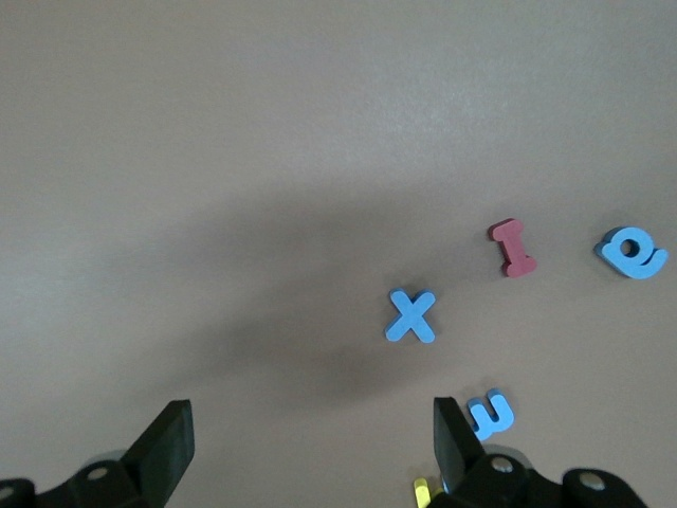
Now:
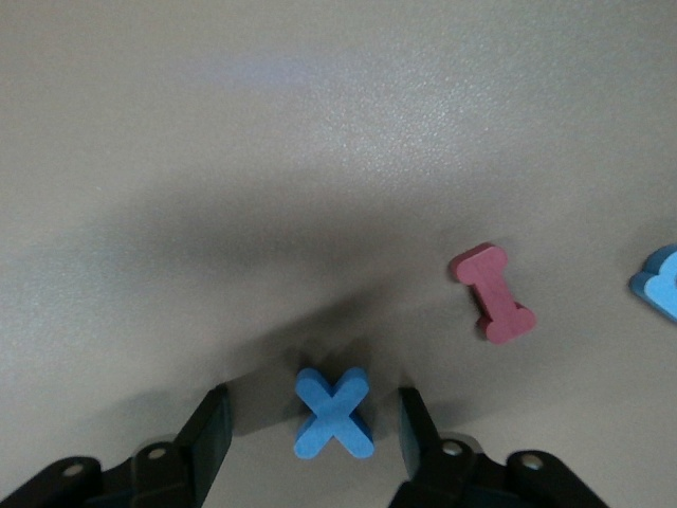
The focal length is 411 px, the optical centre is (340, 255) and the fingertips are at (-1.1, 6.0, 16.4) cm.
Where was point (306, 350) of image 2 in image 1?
[397, 275]
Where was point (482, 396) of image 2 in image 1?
[502, 311]
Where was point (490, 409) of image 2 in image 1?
[507, 320]
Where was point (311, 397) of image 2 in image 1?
[400, 303]
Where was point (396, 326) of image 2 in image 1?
[452, 265]
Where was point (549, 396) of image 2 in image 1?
[542, 314]
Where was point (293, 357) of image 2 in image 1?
[389, 279]
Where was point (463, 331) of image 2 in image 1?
[493, 269]
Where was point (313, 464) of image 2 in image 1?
[395, 347]
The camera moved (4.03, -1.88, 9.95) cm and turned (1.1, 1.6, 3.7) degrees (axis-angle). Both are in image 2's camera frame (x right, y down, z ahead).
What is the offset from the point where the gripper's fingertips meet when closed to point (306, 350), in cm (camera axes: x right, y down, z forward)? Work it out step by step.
Same point in image 1: (397, 275)
Lens distortion: small
Corrected for the turn = (397, 275) rotated by (-1.1, -1.6, -3.7) degrees = (387, 279)
Shift in x = 387 - 306 = 81 px
Pixels from centre = 387 - 340 = 47 px
Depth = (focal length × move right - pixels from centre × move ahead) / shift = (411 × 4.03 - 47 × 9.95) / 81 = (1656.33 - 467.65) / 81 = 1188.68 / 81 = 14.7 cm
Right of the camera = (x - centre x) × depth / focal length = (306 - 340) × 14.7 / 411 = -1.2 cm
Down from the camera = (y - centre y) × depth / focal length = (350 - 255) × 14.7 / 411 = 3.4 cm
Offset = (right, down, depth) - fingertips = (-1.2, 3.4, 14.7) - (-1.1, 6.0, 16.4) = (-0.1, -2.6, -1.7) cm
Between the fingers? no
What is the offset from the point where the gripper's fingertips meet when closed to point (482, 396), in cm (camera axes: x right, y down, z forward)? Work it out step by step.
Same point in image 1: (502, 311)
Lens distortion: small
Corrected for the turn = (502, 311) rotated by (-1.1, -1.6, -3.7) degrees = (493, 308)
Shift in y = 308 - 396 = -88 px
Pixels from centre = 308 - 255 = 53 px
Depth = (focal length × move down - pixels from centre × move ahead) / shift = (411 × (-1.88) - 53 × 9.95) / (-88) = (-772.68 - 527.35) / (-88) = -1300.03 / (-88) = 14.8 cm
Right of the camera = (x - centre x) × depth / focal length = (482 - 340) × 14.8 / 411 = 5.1 cm
Down from the camera = (y - centre y) × depth / focal length = (396 - 255) × 14.8 / 411 = 5.1 cm
Offset = (right, down, depth) - fingertips = (5.1, 5.1, 14.8) - (-1.1, 6.0, 16.4) = (6.2, -0.9, -1.6) cm
Between the fingers? no
